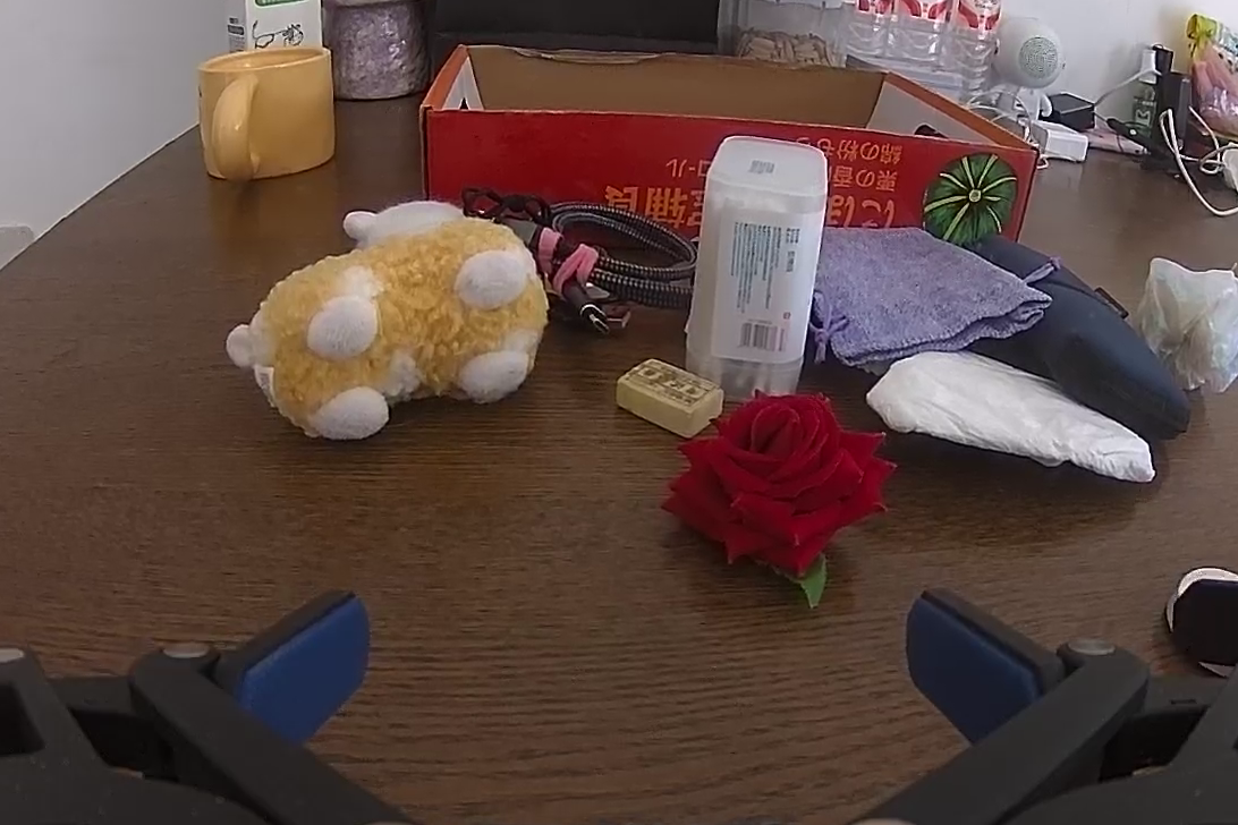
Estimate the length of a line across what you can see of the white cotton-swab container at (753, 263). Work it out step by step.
Physical span ≈ 4.0 cm
Opposite edges: (697, 263), (815, 278)
Apparent span = √((815 − 697)² + (278 − 263)²) = 119 px
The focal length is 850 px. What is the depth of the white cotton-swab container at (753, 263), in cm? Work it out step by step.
Depth = focal length × physical span / apparent span = 850 × 4.0 / 119 = 28.6 cm
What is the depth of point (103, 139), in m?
0.81
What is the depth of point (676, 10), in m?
0.70
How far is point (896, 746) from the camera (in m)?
0.18
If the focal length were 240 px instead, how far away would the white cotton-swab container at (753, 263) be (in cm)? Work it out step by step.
Depth = focal length × physical span / apparent span = 240 × 4.0 / 119 = 8.1 cm
